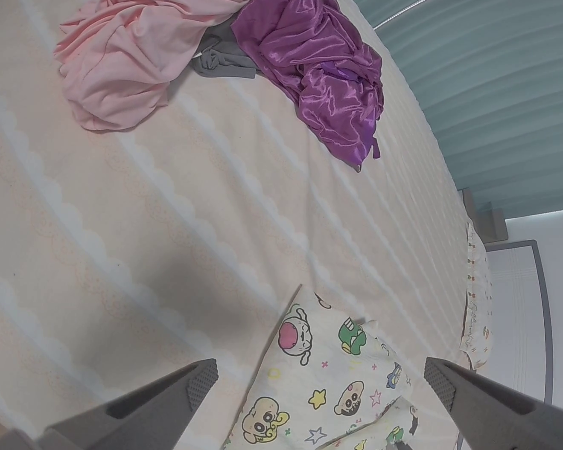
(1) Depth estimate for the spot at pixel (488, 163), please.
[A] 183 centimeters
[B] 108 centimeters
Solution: [B]
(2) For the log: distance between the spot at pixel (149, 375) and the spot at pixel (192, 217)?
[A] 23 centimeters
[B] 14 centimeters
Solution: [B]
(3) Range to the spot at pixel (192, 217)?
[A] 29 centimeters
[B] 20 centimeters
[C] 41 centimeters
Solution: [B]
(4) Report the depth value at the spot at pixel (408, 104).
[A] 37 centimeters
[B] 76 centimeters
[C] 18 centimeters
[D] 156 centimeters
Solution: [B]
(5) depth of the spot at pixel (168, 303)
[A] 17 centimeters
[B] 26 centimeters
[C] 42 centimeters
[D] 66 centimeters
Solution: [A]
